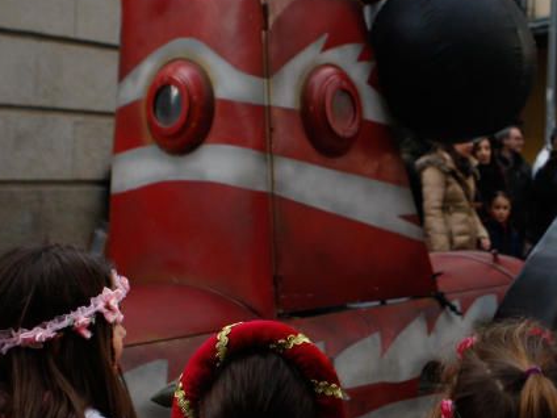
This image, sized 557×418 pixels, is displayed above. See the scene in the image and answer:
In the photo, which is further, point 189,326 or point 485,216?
point 485,216

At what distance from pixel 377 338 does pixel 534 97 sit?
19312mm

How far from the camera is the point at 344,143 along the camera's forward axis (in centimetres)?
359

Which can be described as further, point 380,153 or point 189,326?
point 380,153

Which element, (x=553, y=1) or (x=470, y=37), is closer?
(x=470, y=37)

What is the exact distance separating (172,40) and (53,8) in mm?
5618

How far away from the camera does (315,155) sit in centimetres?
353

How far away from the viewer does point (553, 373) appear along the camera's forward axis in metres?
1.71

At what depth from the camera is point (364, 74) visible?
3.72 m

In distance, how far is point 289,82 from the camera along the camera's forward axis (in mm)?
3460

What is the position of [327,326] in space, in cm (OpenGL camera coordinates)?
(16, -38, -343)

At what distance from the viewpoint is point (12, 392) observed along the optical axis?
1.87 m

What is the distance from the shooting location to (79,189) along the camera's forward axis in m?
9.07

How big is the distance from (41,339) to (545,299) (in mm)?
2363

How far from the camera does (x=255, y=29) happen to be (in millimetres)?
3380

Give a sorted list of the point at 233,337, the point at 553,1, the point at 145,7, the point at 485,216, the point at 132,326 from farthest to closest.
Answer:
the point at 553,1
the point at 485,216
the point at 145,7
the point at 132,326
the point at 233,337

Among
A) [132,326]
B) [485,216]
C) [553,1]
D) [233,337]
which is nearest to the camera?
[233,337]

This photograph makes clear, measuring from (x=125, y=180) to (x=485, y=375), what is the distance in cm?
225

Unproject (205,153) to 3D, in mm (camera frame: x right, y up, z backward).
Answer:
(-233, 183, -3453)

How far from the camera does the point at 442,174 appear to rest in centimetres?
648

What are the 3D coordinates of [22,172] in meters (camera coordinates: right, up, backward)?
(-2.02, 0.30, -8.69)

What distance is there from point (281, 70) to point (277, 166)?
0.32 m

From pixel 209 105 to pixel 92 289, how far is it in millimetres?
1549
